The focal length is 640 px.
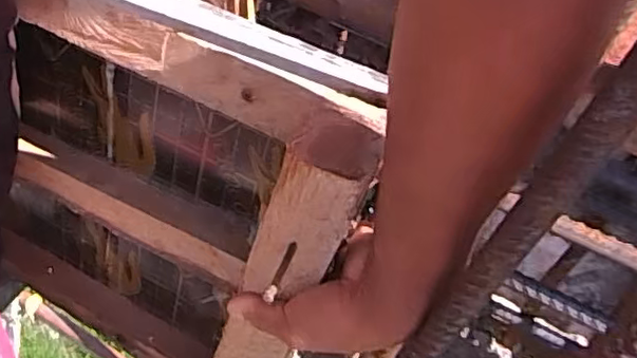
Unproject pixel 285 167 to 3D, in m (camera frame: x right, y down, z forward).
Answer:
(-0.020, -0.007, 0.373)

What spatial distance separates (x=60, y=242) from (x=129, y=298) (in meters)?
0.11

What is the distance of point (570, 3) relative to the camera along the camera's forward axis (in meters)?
0.23

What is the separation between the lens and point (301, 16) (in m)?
0.56

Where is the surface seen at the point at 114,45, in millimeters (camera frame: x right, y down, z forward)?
(-149, -98, 448)

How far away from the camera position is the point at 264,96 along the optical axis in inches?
16.64

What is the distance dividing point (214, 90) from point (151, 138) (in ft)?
0.49

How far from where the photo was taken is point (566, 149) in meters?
0.25

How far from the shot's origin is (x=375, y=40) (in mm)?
544

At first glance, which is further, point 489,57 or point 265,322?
point 265,322

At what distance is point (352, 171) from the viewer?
364mm

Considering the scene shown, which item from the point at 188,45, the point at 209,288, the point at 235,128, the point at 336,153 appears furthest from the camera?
the point at 209,288

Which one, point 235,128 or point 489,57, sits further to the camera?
point 235,128

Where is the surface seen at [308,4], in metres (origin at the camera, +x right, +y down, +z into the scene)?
(-0.010, -0.151, 0.556)

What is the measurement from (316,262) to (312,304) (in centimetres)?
2.7

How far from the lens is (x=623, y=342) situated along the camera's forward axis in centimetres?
29.5

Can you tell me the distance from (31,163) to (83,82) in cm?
9.7

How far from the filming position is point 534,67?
24.4cm

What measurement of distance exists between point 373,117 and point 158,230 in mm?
247

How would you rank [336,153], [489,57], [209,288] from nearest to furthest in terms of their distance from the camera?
[489,57] < [336,153] < [209,288]

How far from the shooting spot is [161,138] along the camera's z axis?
0.55 m

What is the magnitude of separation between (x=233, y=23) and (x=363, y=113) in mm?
123

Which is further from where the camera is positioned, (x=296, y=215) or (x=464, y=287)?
(x=296, y=215)
